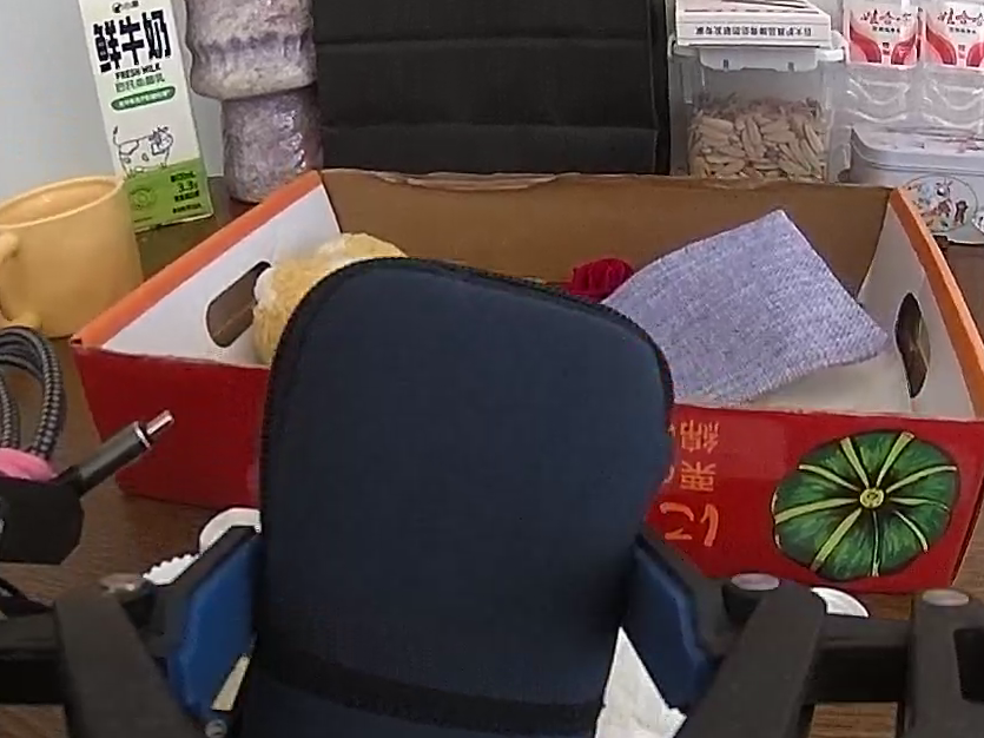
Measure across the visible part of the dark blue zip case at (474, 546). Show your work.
Real size ~ 5.4 cm
Endpoints: (261, 521), (636, 566)
Apparent size = sqrt((636 - 261)**2 + (566 - 521)**2) = 378 px
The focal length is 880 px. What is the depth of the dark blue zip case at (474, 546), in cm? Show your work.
Distance = focal length * real size / apparent size = 880 * 5.4 / 378 = 12.6 cm
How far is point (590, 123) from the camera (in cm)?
58.8
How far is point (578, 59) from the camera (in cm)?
57.2
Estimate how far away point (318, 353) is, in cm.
12.1
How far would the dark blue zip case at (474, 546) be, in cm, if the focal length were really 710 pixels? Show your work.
Distance = focal length * real size / apparent size = 710 * 5.4 / 378 = 10.1 cm
